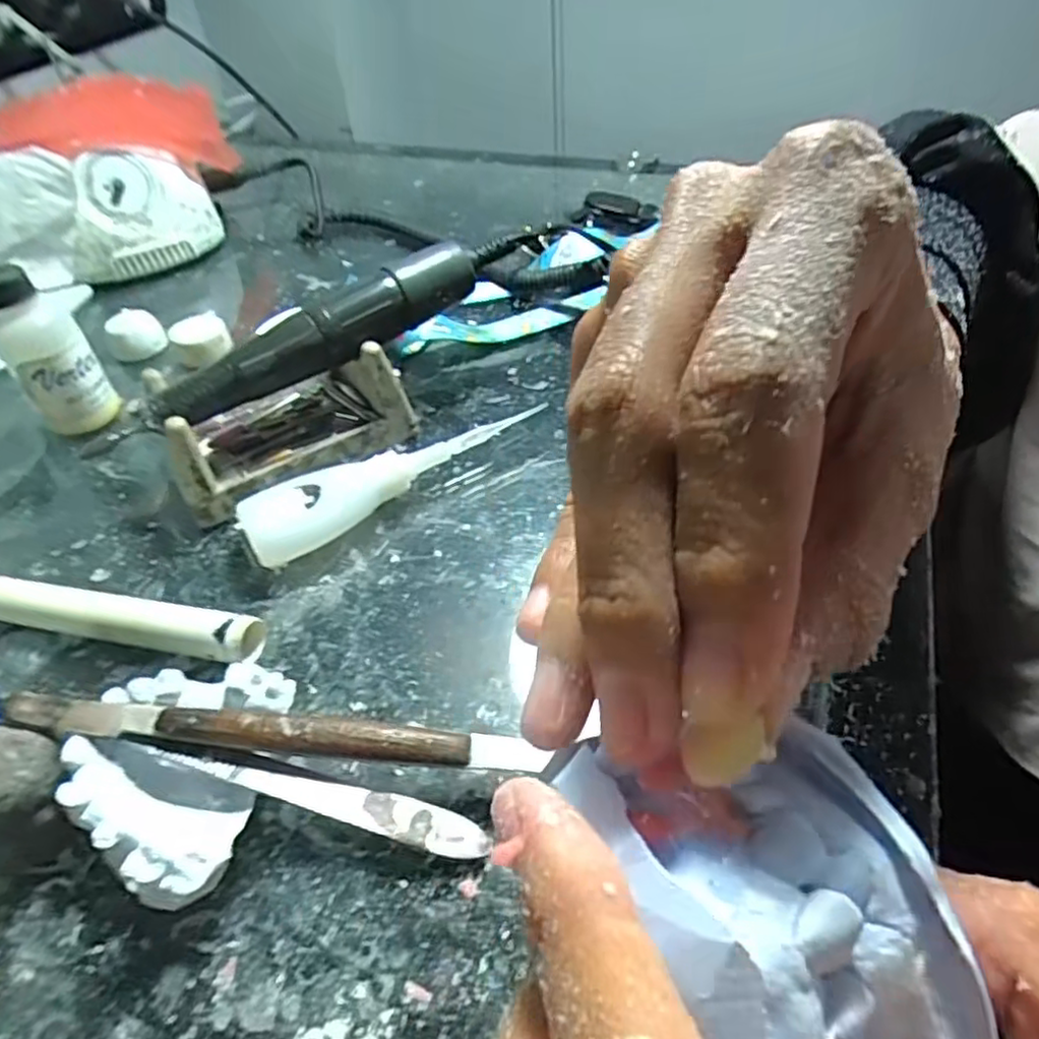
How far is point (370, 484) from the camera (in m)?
0.265
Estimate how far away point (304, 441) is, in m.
0.270
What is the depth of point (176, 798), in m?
0.174
